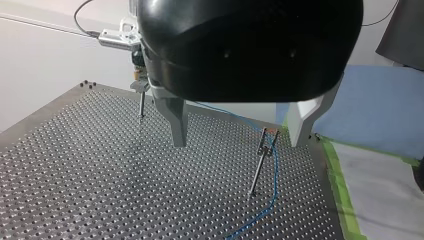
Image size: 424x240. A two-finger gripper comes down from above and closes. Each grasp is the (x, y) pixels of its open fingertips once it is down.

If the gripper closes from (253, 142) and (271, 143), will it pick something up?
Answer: Yes

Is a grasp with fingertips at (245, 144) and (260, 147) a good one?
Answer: No

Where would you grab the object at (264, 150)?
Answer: [[251, 143], [284, 143]]

